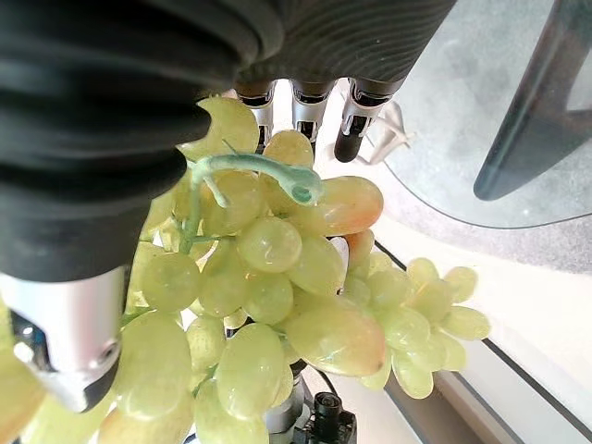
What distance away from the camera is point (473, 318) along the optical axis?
0.591 feet

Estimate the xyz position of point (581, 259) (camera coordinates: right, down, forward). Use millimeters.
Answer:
(906, 65, 865)

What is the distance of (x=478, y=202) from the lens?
65.4 centimetres

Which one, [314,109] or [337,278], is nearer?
[337,278]

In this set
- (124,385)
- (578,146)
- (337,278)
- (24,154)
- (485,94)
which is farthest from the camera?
(485,94)

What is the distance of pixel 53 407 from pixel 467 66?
0.72 m

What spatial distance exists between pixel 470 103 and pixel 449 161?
0.14m

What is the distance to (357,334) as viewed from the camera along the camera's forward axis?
0.337ft

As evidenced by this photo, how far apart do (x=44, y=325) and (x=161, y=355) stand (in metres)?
0.04

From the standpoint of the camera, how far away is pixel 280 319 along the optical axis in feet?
0.36

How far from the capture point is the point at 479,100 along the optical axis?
552 mm

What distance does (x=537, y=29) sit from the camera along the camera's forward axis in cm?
41.5

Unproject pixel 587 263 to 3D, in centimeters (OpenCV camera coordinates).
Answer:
(91.6, 7.5, 85.4)

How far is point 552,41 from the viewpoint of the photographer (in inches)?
15.78

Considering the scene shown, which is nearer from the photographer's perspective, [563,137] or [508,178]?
[563,137]

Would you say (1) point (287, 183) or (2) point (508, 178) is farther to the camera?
(2) point (508, 178)

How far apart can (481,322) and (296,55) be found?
0.19 meters

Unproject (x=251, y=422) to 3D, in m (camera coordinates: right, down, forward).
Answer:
(-0.010, 0.060, 0.095)

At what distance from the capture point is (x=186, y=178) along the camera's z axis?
0.326 feet

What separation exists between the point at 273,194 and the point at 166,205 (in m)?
0.04

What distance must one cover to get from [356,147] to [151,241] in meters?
0.13

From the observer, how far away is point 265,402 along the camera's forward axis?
0.314ft

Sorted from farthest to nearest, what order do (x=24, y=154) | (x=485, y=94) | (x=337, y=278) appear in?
(x=485, y=94) → (x=337, y=278) → (x=24, y=154)
